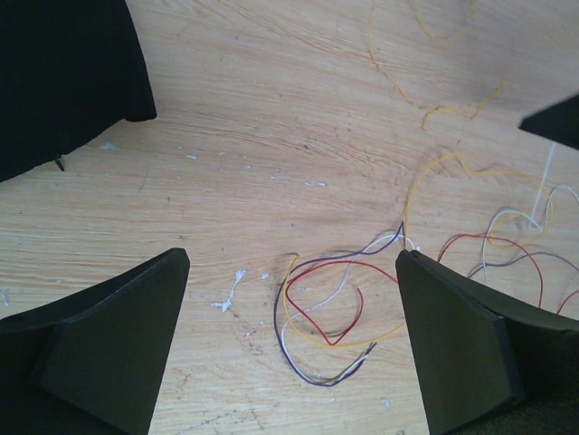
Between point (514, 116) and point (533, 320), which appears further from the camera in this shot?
point (514, 116)

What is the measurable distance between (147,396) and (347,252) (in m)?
0.28

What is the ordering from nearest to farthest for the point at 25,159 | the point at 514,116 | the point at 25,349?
the point at 25,349 → the point at 25,159 → the point at 514,116

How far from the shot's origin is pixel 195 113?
12.53 inches

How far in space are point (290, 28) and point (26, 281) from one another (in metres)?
0.33

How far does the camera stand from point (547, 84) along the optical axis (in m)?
0.56

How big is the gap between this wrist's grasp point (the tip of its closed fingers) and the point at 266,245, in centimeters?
18.1

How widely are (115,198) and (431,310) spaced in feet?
0.83

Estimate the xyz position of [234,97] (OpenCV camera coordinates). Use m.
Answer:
(-0.053, -0.115, 0.337)

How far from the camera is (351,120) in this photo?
391mm

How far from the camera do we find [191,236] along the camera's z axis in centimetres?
30.2

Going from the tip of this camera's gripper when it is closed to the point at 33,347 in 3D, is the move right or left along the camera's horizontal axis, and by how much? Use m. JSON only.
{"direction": "left", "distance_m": 0.039}

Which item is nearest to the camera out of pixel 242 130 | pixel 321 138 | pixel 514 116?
pixel 242 130

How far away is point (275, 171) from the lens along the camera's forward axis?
0.34 m

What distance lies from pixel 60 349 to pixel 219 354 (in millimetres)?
247

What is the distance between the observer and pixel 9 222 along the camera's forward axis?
25.0 cm

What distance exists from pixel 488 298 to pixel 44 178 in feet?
0.97

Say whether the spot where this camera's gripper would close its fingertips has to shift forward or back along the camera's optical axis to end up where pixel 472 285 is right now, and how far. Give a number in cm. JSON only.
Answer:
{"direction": "back", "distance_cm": 5.0}

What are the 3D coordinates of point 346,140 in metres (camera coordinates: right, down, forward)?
(0.062, -0.084, 0.385)

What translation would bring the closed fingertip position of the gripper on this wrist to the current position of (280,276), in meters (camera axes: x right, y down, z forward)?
(-0.002, 0.037, 0.182)

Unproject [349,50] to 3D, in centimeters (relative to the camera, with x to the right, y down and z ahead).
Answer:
(6.9, -19.2, 40.4)

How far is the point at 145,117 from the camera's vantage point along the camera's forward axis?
0.931 feet

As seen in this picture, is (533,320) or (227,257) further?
(227,257)

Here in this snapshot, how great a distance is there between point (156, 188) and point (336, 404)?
0.26 m

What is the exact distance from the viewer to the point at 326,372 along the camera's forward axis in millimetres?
337

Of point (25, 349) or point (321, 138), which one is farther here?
point (321, 138)

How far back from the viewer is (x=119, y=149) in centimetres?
28.7
